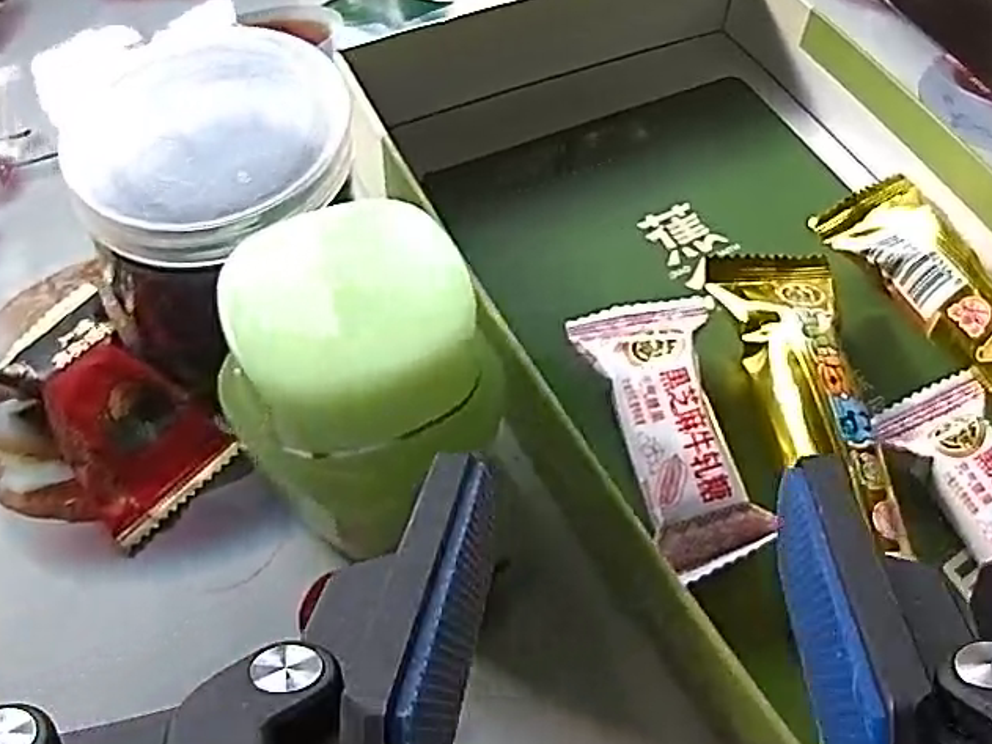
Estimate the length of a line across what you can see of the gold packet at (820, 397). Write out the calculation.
Physical size ≈ 2.3 cm
Edge pixels: (767, 422), (856, 381)
Size in pixels = √((856 − 767)² + (422 − 381)²) = 98 px
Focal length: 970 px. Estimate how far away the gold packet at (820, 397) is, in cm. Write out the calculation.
Distance = focal length × physical size / size in pixels = 970 × 2.3 / 98 = 22.8 cm
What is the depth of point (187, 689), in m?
0.175
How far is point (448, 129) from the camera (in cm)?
28.9
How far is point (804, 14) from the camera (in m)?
0.307
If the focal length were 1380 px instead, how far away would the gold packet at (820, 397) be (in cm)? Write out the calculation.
Distance = focal length × physical size / size in pixels = 1380 × 2.3 / 98 = 32.4 cm
